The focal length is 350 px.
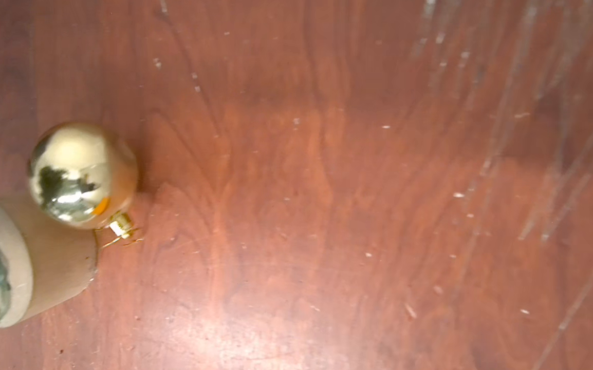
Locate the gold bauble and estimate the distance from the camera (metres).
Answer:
(83, 176), 0.160 metres

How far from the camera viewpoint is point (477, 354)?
0.17 m

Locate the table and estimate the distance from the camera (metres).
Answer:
(307,176), 0.178 metres

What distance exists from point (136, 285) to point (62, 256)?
0.05m

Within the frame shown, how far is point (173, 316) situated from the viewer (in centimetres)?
20.7

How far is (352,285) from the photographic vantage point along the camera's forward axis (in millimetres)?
178

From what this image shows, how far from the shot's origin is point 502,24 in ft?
0.50

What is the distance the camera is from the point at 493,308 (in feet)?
0.54

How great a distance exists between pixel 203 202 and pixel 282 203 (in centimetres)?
4.7

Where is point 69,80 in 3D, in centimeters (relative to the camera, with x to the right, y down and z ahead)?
(-14.5, -6.2, 20.7)

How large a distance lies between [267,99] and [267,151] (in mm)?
24

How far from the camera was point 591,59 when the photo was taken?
148mm

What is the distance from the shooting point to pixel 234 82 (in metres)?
0.18

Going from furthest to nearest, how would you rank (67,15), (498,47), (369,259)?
(67,15) → (369,259) → (498,47)

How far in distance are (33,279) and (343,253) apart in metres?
0.17

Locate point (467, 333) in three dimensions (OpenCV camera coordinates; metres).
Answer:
(0.077, 0.065, 0.168)

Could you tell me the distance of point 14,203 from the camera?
0.603ft

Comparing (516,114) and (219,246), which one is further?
(219,246)
